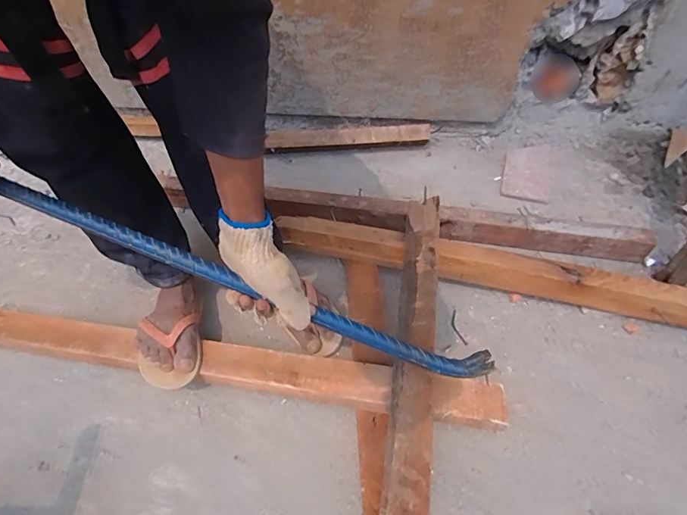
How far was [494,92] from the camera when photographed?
3.039 ft

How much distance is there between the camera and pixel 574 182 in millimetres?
949

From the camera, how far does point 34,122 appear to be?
0.45 metres

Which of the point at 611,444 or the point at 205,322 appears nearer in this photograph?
the point at 611,444

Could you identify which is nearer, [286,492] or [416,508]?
[416,508]

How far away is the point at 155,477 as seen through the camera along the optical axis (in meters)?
0.59

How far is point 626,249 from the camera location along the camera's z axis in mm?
790

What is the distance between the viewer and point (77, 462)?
1.993ft

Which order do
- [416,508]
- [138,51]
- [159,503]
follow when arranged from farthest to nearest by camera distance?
[159,503]
[416,508]
[138,51]

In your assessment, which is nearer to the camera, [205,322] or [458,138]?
[205,322]

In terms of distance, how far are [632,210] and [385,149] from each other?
0.53 m

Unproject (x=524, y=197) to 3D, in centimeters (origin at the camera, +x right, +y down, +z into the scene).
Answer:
(37.8, -12.6, 91.2)

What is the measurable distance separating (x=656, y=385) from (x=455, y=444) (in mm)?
325

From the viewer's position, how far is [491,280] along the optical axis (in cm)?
73.7

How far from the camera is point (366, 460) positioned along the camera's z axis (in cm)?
57.9

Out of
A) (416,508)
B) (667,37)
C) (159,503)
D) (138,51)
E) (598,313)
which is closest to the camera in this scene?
(138,51)

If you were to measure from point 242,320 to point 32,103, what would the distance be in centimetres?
44.2

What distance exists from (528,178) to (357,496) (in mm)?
721

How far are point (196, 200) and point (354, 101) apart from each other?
0.50 meters

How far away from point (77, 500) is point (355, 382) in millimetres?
416

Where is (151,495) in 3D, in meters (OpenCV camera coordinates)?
(-0.266, 0.330, 0.582)

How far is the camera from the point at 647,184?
93.4 cm

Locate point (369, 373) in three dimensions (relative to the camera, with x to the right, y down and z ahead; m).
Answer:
(0.036, 0.167, 0.614)
